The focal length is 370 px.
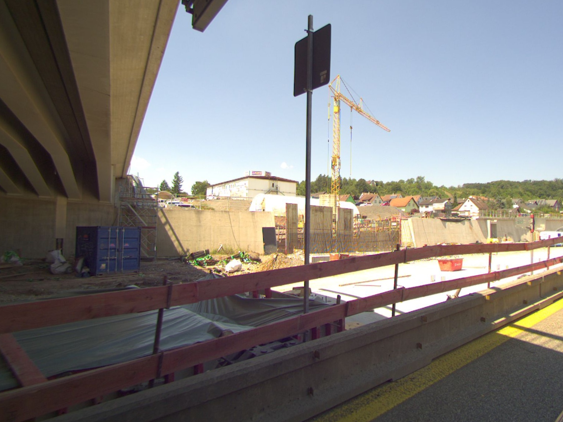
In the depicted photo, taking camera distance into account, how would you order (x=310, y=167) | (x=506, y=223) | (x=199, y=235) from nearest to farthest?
(x=310, y=167)
(x=199, y=235)
(x=506, y=223)

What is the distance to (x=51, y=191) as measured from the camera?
84.0 feet

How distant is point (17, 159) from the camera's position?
18.5 m

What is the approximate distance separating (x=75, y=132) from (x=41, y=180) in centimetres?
536

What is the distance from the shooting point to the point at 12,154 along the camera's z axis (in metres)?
17.9

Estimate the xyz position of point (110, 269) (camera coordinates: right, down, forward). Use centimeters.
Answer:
(-933, 310, 2052)

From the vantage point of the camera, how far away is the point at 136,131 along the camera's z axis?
61.6 feet

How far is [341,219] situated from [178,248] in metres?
19.4

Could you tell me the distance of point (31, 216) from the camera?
24945mm

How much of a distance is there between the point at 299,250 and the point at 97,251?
2060 cm

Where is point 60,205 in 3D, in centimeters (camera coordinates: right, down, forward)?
(-1521, -38, 2597)

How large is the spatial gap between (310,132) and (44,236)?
27.0 meters

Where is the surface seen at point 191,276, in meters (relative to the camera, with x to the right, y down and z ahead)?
(-4.91, 3.49, 20.39)

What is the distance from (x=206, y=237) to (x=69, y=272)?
1215 centimetres

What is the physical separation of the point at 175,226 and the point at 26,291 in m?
15.0

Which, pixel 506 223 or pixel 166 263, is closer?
pixel 166 263

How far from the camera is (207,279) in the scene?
19084 mm

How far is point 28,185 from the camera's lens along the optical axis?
2487 centimetres

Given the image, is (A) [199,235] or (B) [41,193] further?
(A) [199,235]

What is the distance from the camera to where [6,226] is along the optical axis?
24.1 meters

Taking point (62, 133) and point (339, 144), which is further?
point (339, 144)

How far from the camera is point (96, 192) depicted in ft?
89.8

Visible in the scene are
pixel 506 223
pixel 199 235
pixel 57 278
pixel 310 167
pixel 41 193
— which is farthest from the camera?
pixel 506 223
